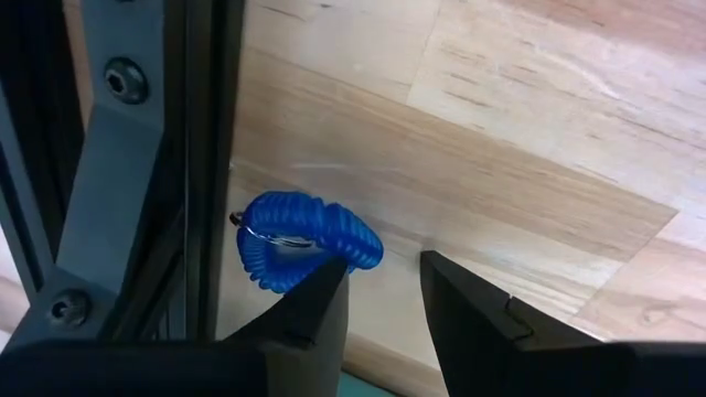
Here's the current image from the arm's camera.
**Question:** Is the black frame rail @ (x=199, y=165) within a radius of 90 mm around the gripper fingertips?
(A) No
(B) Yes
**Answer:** (B)

